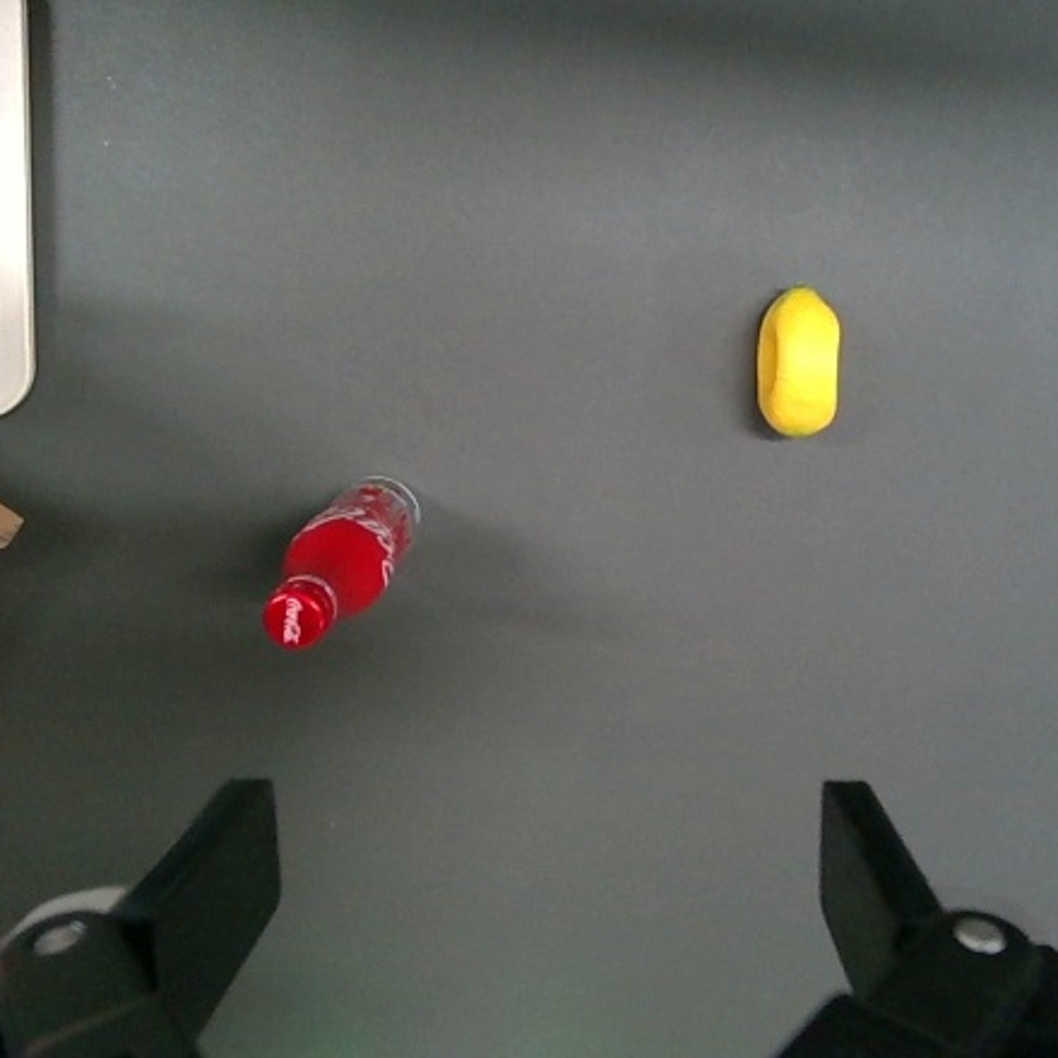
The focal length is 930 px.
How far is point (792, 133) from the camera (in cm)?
54.9
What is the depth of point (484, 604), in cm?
60.0
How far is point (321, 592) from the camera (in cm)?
41.2
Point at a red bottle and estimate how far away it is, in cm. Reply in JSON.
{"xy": [347, 551], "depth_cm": 45.3}
